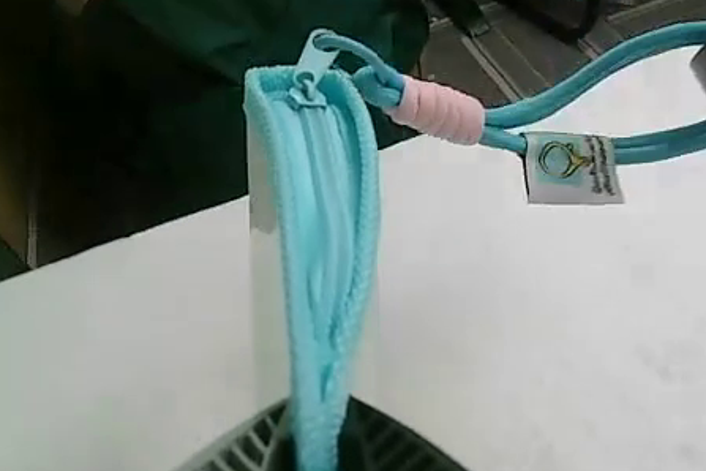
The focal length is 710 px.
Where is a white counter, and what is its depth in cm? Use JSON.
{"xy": [668, 408], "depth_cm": 37.6}
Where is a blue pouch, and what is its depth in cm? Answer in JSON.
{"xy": [322, 234], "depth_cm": 14.1}
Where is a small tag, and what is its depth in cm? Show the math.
Pixel: (572, 168)
Edges: (525, 168), (615, 168)
Size in the image = 615 - 525 = 90 px
Real size: about 3.1 cm
Distance from the camera = focal length * real size / size in the image = 710 * 3.1 / 90 = 24.5 cm
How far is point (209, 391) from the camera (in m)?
0.434
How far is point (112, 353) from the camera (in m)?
0.468
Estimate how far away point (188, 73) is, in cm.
84.5
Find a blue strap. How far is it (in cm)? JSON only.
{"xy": [637, 98], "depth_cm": 53.3}
